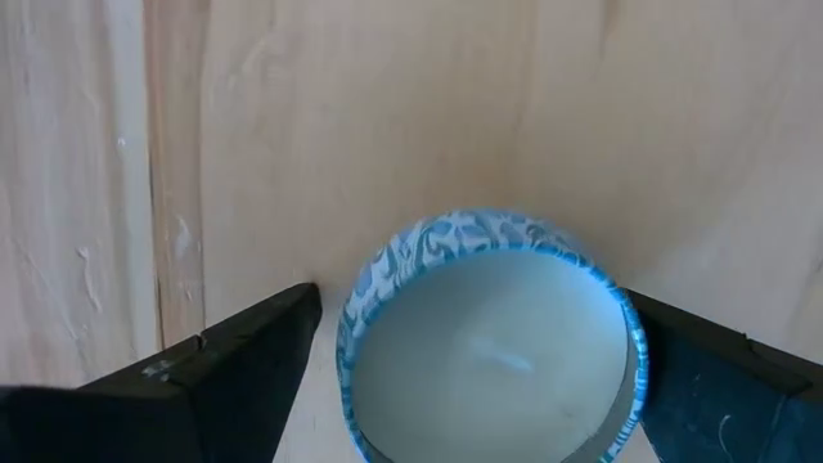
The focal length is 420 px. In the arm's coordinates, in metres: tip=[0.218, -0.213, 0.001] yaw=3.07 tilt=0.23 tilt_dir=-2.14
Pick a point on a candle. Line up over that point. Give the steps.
Candle: at (495, 354)
Spot straight below the gripper: (452, 308)
Offset right in the image ≈ 0.004 m
Offset up in the image ≈ -0.002 m
Image right, in the arm's axes = (cos(yaw), sin(yaw)) = (cos(3.07), sin(3.07)) = (-0.997, 0.072)
Image up, in the arm's axes = (-sin(yaw), cos(yaw)) = (-0.072, -0.997)
Move = offset right × image right + offset up × image up = 0.004 × (-0.997, 0.072) + (-0.002) × (-0.072, -0.997) = (-0.004, 0.002) m
Goal = tip + move = (0.218, -0.213) + (-0.004, 0.002) = (0.214, -0.211) m
Length of the move = √((-0.004)² + 0.002²) = 0.004 m
Lined up to begin with (within 0.02 m)? 0.004 < 0.02, so yes
